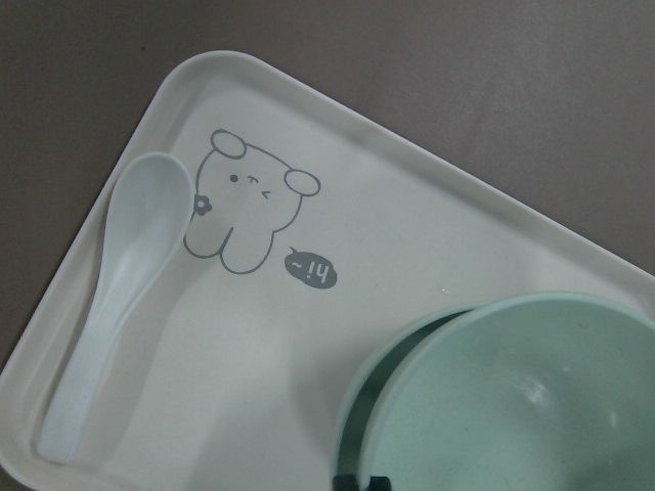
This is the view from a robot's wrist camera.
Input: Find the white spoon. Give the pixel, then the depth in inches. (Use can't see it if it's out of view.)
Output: (114, 307), 8.5 inches
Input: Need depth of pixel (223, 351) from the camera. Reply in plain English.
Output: The camera is 9.0 inches from pixel (223, 351).
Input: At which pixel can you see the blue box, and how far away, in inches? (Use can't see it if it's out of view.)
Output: can't see it
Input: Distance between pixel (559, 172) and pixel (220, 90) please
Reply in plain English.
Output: My estimate is 7.4 inches.
